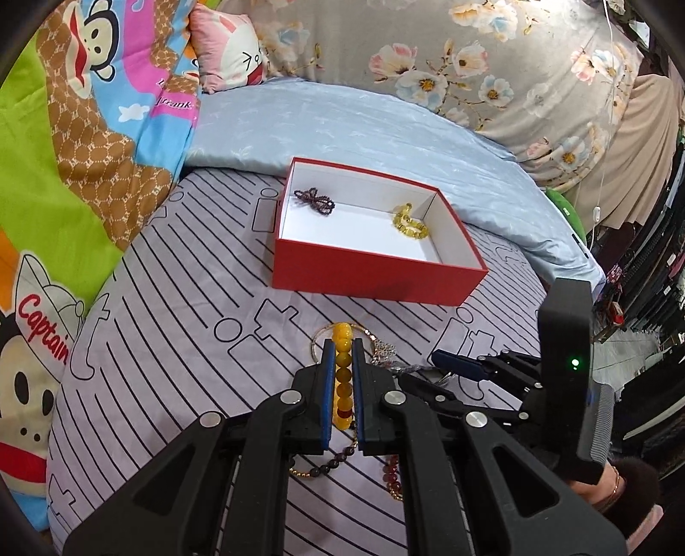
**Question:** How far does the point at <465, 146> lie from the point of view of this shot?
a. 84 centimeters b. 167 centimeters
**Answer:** a

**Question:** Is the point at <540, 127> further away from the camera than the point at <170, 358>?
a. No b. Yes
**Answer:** b

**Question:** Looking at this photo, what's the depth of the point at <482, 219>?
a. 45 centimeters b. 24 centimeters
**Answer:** a

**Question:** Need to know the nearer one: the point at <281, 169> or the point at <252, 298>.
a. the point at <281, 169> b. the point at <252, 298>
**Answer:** b

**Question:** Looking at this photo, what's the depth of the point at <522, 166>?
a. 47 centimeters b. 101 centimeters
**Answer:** b

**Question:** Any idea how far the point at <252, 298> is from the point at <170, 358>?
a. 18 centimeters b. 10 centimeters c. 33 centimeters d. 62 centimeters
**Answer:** b

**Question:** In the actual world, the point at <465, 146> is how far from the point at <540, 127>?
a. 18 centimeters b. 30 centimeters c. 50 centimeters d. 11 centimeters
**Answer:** c

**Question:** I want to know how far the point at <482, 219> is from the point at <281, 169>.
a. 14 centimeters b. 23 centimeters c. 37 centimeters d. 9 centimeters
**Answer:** c

